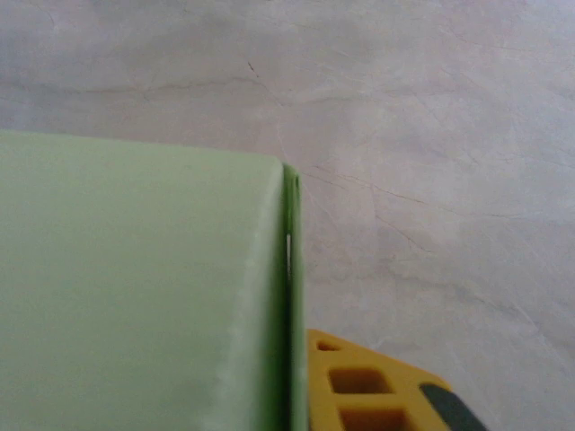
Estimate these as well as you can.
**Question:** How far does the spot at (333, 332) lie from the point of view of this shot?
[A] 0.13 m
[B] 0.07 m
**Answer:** A

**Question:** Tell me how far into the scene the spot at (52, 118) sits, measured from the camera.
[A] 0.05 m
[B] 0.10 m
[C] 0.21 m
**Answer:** C

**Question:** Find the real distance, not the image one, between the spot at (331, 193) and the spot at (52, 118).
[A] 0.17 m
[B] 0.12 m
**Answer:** A

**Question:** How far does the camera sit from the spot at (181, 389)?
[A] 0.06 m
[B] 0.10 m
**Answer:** A

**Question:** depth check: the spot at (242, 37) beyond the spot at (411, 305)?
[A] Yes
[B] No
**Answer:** A

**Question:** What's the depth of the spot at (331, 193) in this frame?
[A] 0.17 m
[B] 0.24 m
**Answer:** A

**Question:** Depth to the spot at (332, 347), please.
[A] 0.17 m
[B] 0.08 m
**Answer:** B

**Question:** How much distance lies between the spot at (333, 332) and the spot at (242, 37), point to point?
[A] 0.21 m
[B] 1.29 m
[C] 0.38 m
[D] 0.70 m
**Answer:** A

